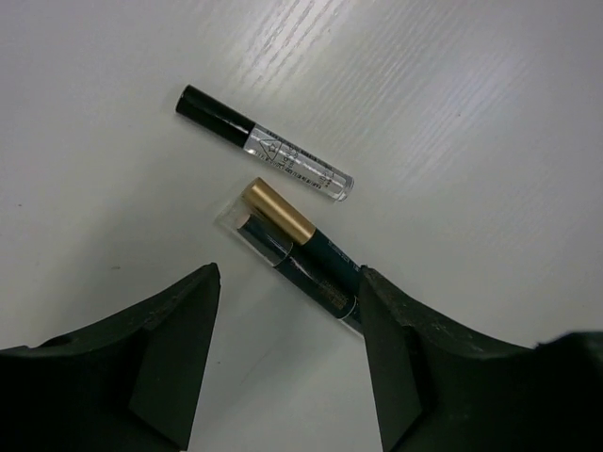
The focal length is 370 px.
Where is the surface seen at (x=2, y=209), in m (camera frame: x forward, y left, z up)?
(0.171, 0.141, 0.008)

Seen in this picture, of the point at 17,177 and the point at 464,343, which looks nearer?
the point at 464,343

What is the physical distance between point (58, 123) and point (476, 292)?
0.242 m

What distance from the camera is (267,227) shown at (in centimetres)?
18.5

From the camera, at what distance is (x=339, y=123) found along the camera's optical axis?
18.5cm

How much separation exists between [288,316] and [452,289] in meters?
0.101

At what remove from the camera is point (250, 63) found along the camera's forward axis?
0.559 feet

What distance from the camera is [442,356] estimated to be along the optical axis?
0.198 ft

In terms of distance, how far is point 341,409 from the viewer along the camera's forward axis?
0.236 m

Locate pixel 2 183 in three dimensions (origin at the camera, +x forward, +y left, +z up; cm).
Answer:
(16.8, 13.9, 2.0)

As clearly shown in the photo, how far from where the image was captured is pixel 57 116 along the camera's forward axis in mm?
164

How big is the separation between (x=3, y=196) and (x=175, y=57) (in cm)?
10.2

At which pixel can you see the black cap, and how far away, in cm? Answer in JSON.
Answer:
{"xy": [214, 115], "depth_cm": 16.6}

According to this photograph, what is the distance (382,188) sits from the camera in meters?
0.198

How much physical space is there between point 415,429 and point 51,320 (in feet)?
0.627

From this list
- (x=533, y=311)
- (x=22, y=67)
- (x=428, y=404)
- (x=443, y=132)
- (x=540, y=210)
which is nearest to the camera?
(x=428, y=404)

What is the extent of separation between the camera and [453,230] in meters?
0.212

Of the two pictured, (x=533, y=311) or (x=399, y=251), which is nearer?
(x=399, y=251)
